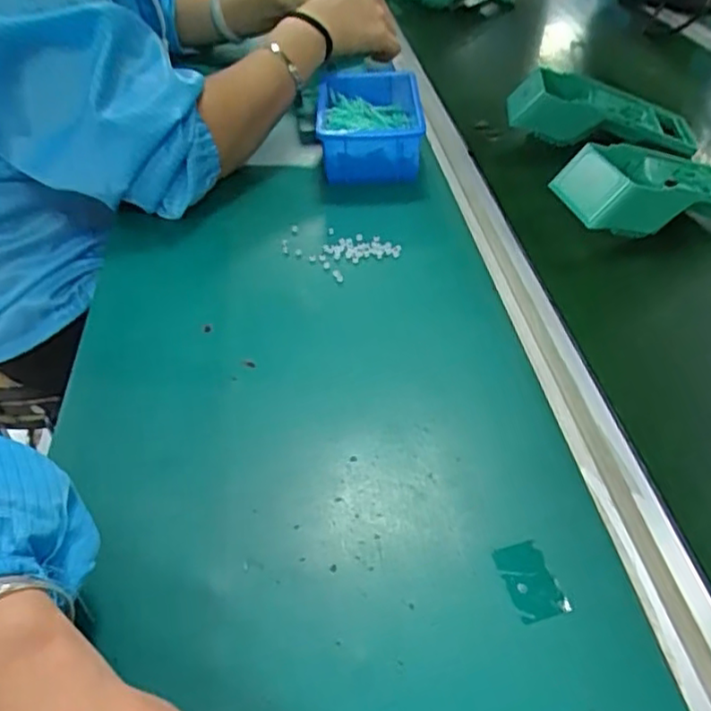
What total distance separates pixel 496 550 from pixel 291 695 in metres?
0.120

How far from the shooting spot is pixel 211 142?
21.50 inches

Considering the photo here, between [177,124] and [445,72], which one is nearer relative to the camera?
[177,124]

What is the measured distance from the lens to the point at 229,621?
30.4 cm

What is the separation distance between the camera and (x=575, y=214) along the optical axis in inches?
20.91

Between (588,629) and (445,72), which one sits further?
(445,72)

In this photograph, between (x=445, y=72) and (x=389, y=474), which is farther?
(x=445, y=72)

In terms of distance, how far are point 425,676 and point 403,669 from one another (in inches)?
0.40

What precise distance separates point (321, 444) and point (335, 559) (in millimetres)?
76

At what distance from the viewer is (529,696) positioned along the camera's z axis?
0.274 m

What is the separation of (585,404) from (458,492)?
0.110 meters

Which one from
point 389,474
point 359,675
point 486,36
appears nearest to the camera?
point 359,675

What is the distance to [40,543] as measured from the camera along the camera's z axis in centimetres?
24.8

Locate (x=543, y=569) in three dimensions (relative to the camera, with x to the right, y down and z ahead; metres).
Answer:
(0.092, 0.105, 0.317)

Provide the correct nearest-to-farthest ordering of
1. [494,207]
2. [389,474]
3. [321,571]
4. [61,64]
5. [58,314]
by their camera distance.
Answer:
[321,571]
[389,474]
[61,64]
[494,207]
[58,314]

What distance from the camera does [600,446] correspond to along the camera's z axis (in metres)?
0.374

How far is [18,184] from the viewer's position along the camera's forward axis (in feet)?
2.001

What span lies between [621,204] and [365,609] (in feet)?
1.224

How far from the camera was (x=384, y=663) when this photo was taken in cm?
28.7

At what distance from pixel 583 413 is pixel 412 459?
11.4 centimetres

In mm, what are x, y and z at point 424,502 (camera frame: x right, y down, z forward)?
(37, 79, 346)

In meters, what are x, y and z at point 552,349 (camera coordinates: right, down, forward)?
(0.136, -0.004, 0.444)

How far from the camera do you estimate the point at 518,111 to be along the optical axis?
0.651 meters
